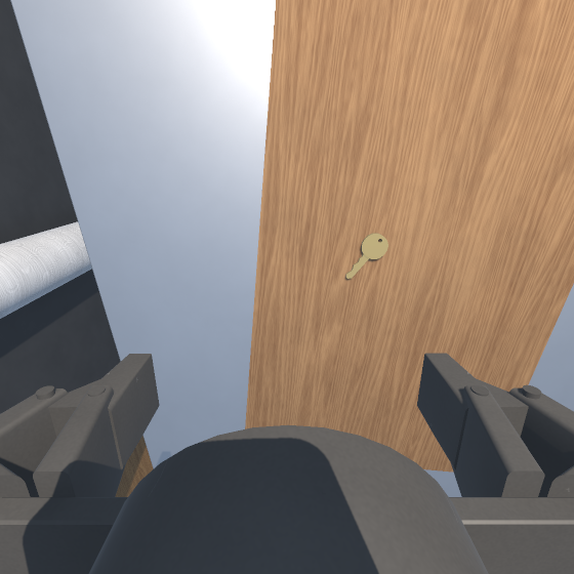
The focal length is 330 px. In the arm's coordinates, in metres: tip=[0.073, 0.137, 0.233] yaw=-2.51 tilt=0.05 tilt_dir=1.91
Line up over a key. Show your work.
Key: pixel (370, 251)
Where the gripper would land: (290, 242)
Offset right in the picture ≈ 0.081 m
Offset up in the picture ≈ -0.007 m
Picture right, in the arm's axes = (cos(yaw), sin(yaw)) = (cos(-2.51), sin(-2.51)) = (-0.807, -0.590)
Picture up, in the arm's axes = (-sin(yaw), cos(yaw)) = (0.590, -0.807)
Move = offset right × picture right + offset up × picture up = 0.081 × (-0.807, -0.590) + (-0.007) × (0.590, -0.807) = (-0.069, -0.042) m
Goal = tip + move = (0.073, 0.137) + (-0.069, -0.042) = (0.004, 0.095) m
Distance to move = √((-0.069)² + (-0.042)²) = 0.081 m
Lined up already (within 0.02 m)? 0.081 ≥ 0.02, so no
